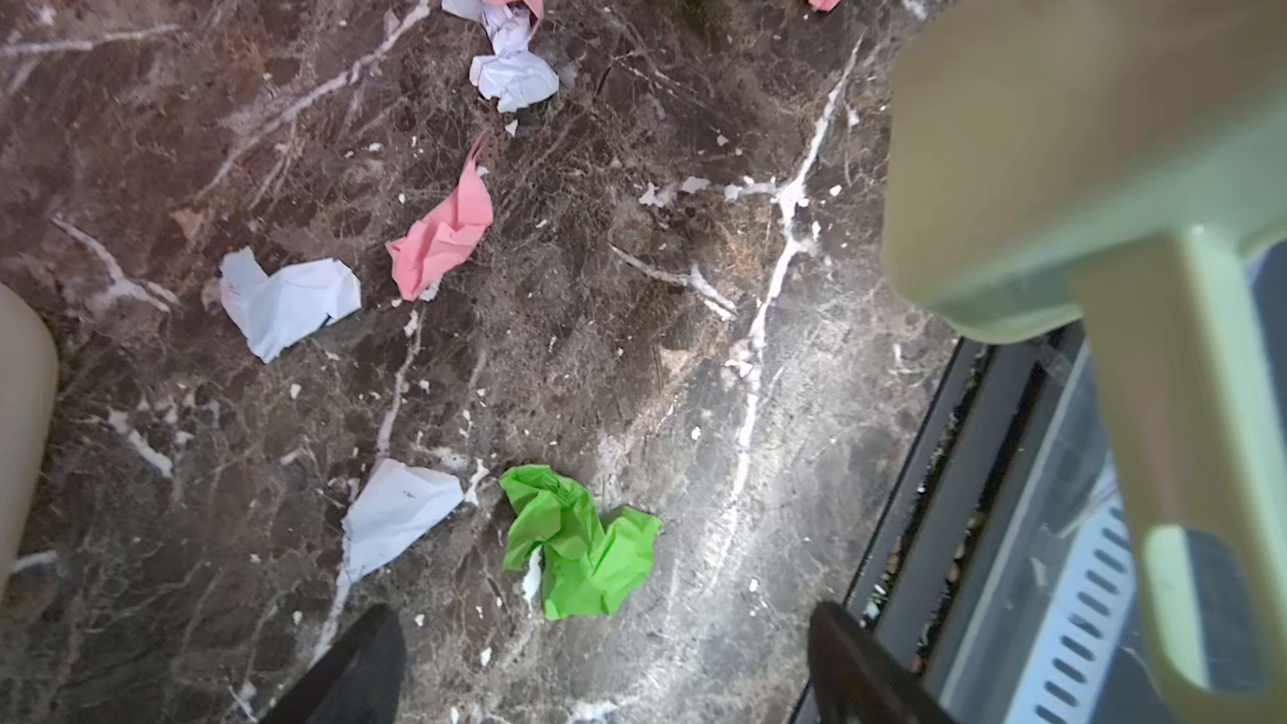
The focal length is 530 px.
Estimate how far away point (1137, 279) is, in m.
0.097
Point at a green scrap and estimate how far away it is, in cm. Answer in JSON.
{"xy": [597, 556], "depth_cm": 23.3}
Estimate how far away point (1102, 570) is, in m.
0.263
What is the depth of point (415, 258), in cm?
24.9
